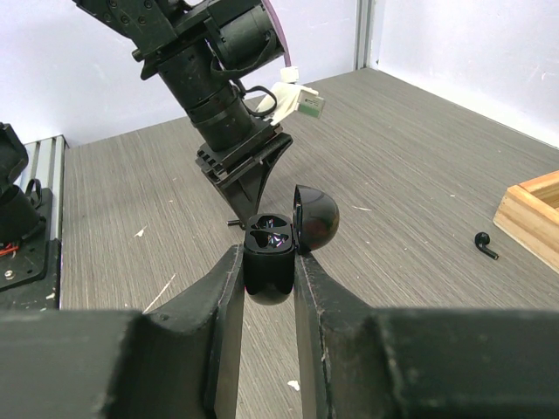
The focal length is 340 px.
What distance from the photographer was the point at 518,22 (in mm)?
538

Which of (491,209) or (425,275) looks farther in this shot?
(491,209)

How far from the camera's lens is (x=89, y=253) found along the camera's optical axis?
0.427 metres

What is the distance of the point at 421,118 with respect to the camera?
2.037 ft

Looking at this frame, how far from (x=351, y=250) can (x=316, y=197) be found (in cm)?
27.1

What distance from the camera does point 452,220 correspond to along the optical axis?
41.7 cm

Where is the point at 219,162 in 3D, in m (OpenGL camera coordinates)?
(-0.057, 0.052, -0.354)

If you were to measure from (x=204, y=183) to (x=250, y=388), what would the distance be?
31.3cm

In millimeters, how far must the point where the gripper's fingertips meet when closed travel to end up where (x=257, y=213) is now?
274

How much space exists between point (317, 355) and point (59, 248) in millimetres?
471

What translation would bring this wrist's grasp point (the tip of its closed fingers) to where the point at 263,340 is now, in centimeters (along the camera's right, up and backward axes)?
(-0.9, -10.1, -17.1)

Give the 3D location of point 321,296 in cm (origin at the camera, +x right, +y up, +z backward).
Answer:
(1.2, -2.2, -9.0)

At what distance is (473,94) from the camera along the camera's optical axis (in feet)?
2.113

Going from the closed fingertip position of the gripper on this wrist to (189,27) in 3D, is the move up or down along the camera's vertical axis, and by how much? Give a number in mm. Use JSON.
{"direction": "up", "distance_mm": 177}

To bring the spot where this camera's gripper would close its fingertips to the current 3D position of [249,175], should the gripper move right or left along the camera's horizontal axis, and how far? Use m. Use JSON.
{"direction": "left", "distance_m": 0.027}

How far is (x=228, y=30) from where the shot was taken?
29.5 cm

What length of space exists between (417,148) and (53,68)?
0.661 m

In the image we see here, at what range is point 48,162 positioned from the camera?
1.993 feet

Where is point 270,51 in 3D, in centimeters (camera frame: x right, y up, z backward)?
(-0.4, 14.7, -30.8)

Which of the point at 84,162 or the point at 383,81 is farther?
the point at 383,81

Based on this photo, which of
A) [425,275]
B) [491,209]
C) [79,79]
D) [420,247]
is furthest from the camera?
[79,79]

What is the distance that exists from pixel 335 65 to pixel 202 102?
63.3 centimetres

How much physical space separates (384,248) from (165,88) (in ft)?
1.893

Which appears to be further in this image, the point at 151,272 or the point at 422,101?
the point at 422,101

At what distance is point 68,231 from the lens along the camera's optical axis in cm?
46.3

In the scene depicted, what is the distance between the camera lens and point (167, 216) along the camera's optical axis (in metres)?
0.469

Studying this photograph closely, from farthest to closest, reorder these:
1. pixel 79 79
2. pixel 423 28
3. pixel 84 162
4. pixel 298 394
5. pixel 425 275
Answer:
pixel 423 28
pixel 79 79
pixel 84 162
pixel 425 275
pixel 298 394
